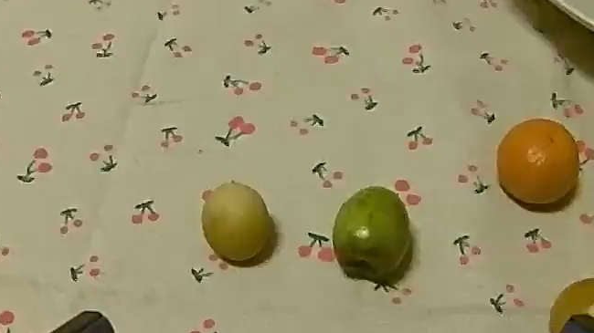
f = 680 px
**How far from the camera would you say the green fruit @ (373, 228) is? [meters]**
0.234 m.

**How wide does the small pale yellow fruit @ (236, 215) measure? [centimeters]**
2.5 cm.

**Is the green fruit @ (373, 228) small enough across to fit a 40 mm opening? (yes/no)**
Yes.

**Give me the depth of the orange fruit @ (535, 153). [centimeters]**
25.9 cm.

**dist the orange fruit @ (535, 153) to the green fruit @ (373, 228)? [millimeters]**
74 mm.

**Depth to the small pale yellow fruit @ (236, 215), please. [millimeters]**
239 mm.

